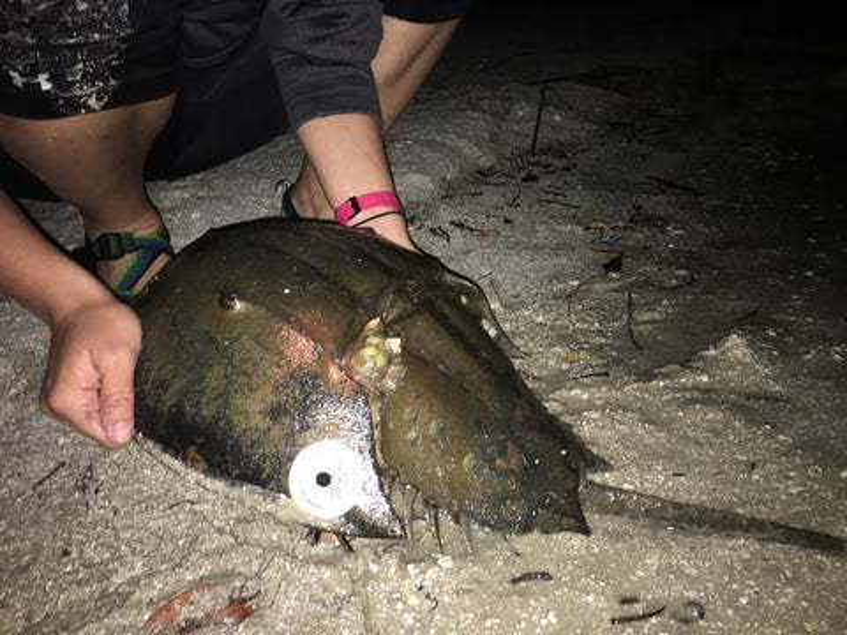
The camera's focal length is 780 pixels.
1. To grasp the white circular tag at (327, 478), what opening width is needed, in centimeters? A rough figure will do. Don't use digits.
four centimetres
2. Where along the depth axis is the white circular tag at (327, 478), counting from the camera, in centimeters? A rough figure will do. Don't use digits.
forty-one centimetres
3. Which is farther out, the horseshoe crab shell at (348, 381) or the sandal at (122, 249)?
the sandal
